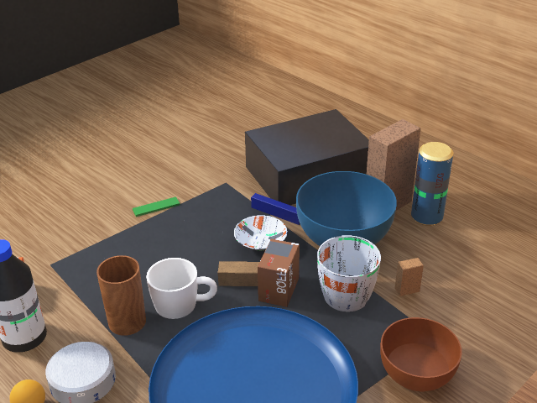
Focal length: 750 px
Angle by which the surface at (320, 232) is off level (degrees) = 84
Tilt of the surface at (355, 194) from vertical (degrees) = 22
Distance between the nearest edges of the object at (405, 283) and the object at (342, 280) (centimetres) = 3.2
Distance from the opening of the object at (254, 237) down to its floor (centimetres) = 2.1
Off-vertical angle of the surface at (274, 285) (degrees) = 0
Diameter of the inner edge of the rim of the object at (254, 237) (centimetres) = 8.1
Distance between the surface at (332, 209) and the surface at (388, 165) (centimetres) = 11.9
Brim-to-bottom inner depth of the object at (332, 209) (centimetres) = 8.1
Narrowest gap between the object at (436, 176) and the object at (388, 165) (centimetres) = 1.8
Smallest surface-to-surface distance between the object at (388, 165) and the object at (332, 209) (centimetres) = 0.6
